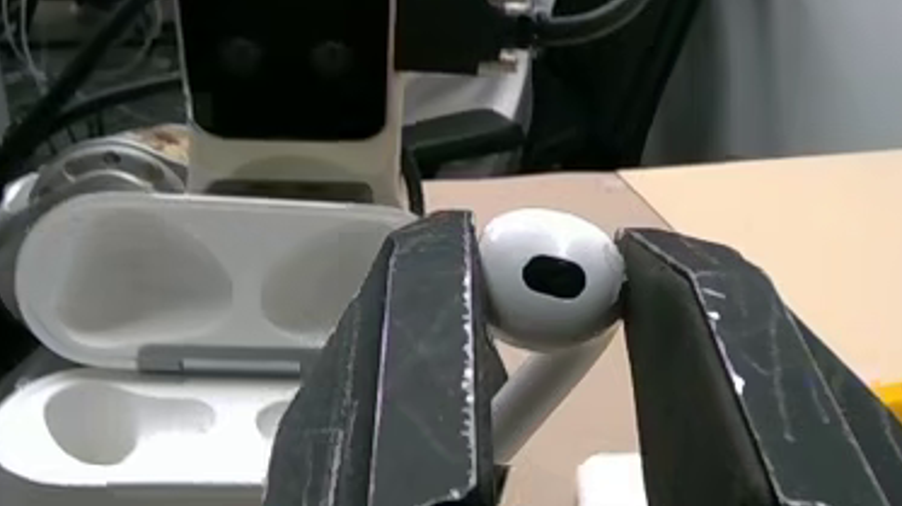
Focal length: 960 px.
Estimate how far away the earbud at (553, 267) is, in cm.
10.2
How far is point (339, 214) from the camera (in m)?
0.17
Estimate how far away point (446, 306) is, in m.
0.07
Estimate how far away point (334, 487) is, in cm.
6.0
